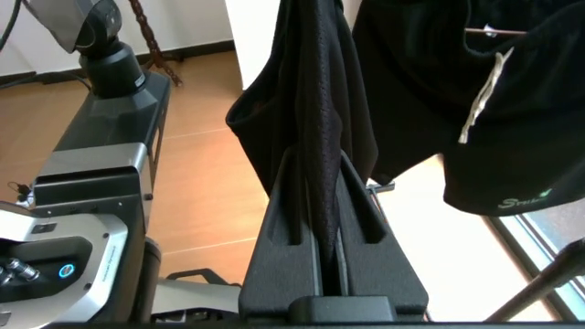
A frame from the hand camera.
For this image, is the spot at pixel (119,94) less than 1000 millimeters away from the camera?
Yep.
Report the point-to-point distance between the spot at pixel (246,40) and the spot at pixel (136,178). (in mm)
Roughly 1499 millimeters.
What's the camera depth reading for the spot at pixel (246,40)? (in mm)
Roughly 1717 millimeters.
Tell me the distance from the viewpoint to the spot at pixel (175,116). (in mm)
Roughly 1893 millimeters.
Estimate, in the real 3D scene, the distance from the spot at pixel (196,101) to the spot at pixel (480,295). (in mm)
Roughly 1851 millimeters.
Along the camera's optical axis, how much farther is the spot at pixel (480,295) than the spot at pixel (102,112)? (in mm)
Roughly 523 millimeters.
I'd like the distance from the camera to the spot at pixel (136,178). (in mm)
Roughly 420 millimeters.
Tell me how far into the scene the spot at pixel (196,101) sits, measured from the camera. (in mm)
Roughly 1991 millimeters.
